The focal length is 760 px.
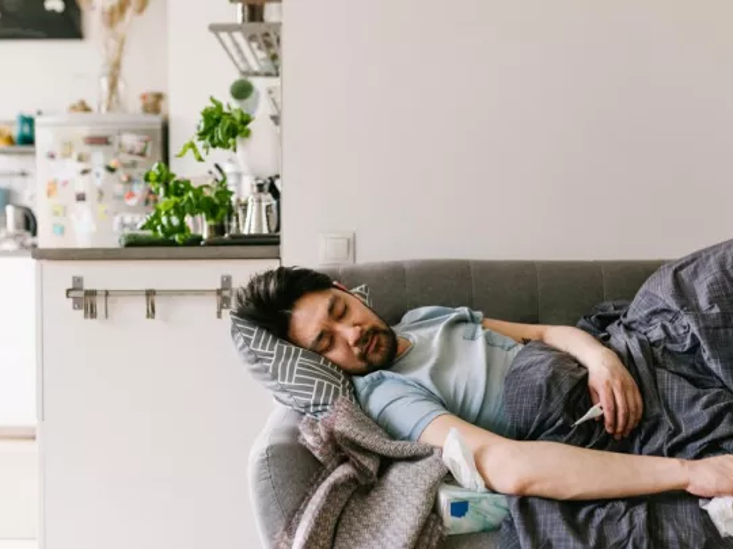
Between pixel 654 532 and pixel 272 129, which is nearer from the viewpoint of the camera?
pixel 654 532

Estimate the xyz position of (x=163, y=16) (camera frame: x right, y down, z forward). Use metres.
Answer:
(-1.24, -1.58, 4.63)

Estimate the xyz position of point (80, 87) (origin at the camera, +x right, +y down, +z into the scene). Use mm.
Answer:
(-1755, -1150, 4638)

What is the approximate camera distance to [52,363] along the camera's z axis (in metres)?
2.12

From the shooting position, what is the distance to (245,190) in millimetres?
3446

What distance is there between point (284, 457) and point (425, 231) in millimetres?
1068

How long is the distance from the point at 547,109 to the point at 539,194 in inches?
9.7

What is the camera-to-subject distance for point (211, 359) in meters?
2.15

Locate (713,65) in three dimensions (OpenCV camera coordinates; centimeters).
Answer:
(100, -60, 220)

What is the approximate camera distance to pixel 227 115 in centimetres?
251

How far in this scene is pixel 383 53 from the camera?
2.16 m

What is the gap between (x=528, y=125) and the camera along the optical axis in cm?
220

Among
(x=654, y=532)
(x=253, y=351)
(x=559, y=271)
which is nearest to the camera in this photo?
(x=654, y=532)

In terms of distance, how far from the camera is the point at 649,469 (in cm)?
124

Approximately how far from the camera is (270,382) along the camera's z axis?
152 centimetres

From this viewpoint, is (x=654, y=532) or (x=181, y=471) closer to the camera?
(x=654, y=532)

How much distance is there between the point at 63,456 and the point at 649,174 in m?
1.87

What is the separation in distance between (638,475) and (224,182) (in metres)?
1.77

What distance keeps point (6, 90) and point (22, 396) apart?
1.90 m

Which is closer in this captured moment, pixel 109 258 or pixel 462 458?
pixel 462 458

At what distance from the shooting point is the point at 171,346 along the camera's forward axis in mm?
2146

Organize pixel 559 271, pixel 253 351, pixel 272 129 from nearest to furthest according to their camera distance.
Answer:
1. pixel 253 351
2. pixel 559 271
3. pixel 272 129

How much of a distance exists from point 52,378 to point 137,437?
0.29m
